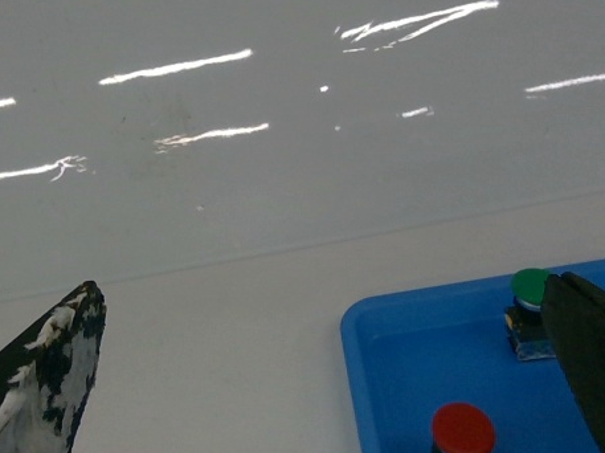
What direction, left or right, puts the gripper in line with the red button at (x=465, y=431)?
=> Right
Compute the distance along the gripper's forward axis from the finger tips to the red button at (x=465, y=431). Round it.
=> 13 centimeters
